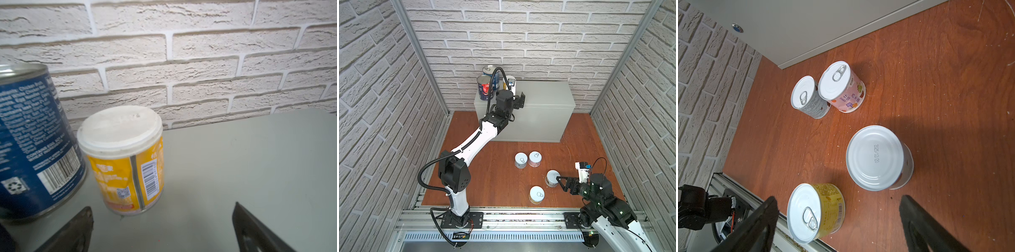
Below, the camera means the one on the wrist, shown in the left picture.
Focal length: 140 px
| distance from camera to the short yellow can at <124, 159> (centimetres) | 9.5 |
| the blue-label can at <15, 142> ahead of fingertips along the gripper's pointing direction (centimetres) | 2.5 |
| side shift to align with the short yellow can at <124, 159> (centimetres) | 2.5 left |
